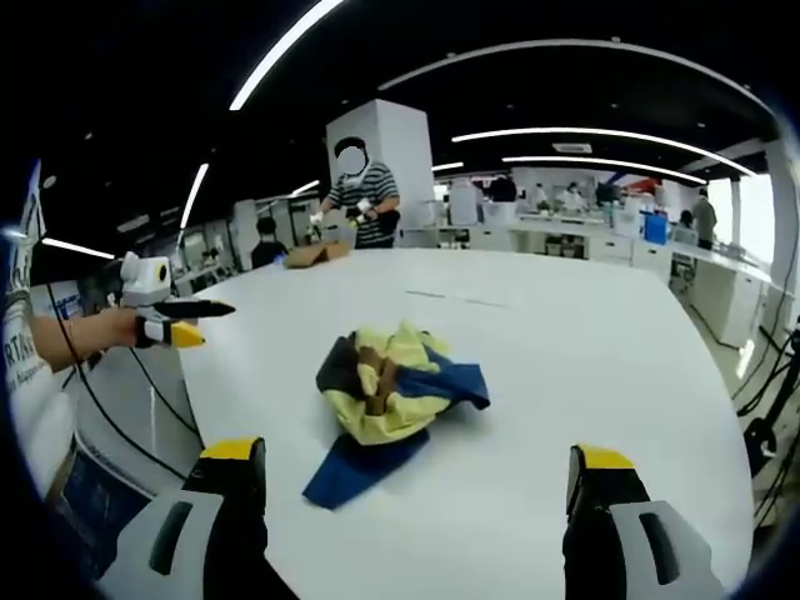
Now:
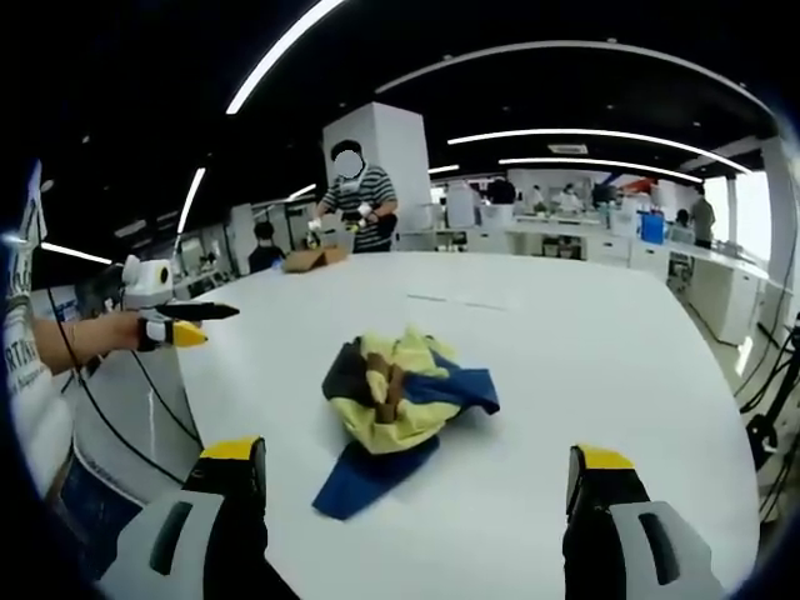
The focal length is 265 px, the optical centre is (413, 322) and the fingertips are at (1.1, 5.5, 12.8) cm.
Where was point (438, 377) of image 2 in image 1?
[430, 371]
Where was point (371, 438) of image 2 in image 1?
[361, 429]
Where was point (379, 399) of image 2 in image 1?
[369, 392]
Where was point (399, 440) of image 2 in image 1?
[388, 432]
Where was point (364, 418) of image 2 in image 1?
[355, 410]
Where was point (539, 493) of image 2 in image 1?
[535, 489]
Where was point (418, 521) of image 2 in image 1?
[409, 514]
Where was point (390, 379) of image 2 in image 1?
[381, 372]
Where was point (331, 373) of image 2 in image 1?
[325, 366]
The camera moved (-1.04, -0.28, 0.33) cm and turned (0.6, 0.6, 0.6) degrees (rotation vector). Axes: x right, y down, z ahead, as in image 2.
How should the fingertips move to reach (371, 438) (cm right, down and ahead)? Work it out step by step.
Match in image 1: (361, 429)
Lens distortion: too large to triangulate
Depth by eye ≈ 21.4 cm
Right of the camera ≈ -3.6 cm
Down from the camera ≈ 10.1 cm
From the fingertips = (right, down, depth) - fingertips = (-3.6, 10.1, 21.4) - (1.1, 5.5, 12.8) = (-4.7, 4.6, 8.6) cm
Between the fingers? no
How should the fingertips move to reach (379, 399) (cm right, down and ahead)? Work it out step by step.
Match in image 1: (369, 392)
Lens distortion: small
Corrected for the turn = (369, 392) rotated by (-0.6, -0.6, -0.6) degrees = (367, 396)
Disparity in x = 367 - 379 = -12 px
Pixels from centre = 367 - 413 = -46 px
Depth = (focal length × move right - pixels from centre × move ahead) / disparity = (265 × (-1.04) - (-46) × 0.33) / (-12) = (-275.6 - (-15.18)) / (-12) = -260.42 / (-12) = 21.7 cm
Right of the camera ≈ -2.9 cm
Down from the camera ≈ 6.6 cm
From the fingertips = (right, down, depth) - fingertips = (-2.9, 6.6, 21.7) - (1.1, 5.5, 12.8) = (-4.0, 1.1, 8.9) cm
Between the fingers? no
